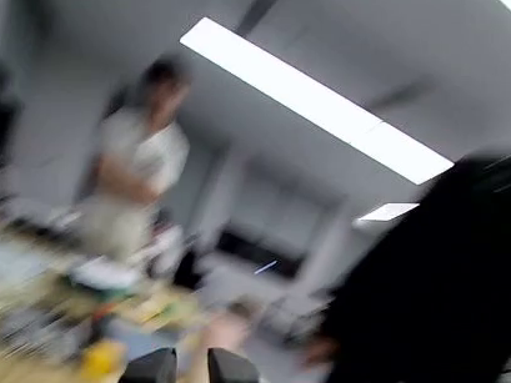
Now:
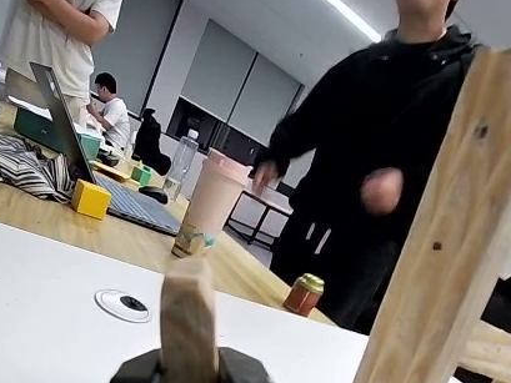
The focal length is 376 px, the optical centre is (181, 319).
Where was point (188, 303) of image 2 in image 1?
moved
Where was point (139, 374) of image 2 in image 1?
on the gripper
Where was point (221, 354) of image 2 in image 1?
on the gripper
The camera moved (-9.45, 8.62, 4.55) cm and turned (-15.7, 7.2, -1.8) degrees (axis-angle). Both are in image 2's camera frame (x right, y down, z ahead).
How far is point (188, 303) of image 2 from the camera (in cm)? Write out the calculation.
Same point in image 1: it moved, so can't triangulate
Estimated depth ~ 7.6 cm
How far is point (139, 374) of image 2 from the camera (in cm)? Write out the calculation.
Same point in image 1: it moves with the camera, so can't triangulate
Estimated depth ~ 8.0 cm
